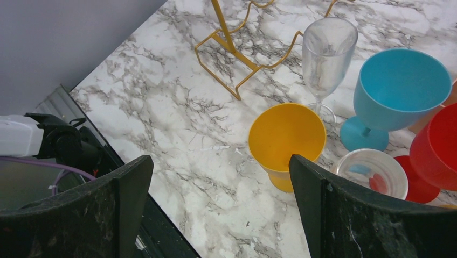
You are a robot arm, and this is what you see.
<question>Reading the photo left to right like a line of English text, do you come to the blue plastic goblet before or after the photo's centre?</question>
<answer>after</answer>
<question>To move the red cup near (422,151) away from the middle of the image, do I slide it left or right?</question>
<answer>right</answer>
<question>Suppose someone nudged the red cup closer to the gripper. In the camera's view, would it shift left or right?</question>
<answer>left</answer>
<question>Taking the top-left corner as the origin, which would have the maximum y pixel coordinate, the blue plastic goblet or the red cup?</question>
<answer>the red cup</answer>
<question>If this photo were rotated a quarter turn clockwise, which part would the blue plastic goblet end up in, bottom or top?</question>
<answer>bottom</answer>
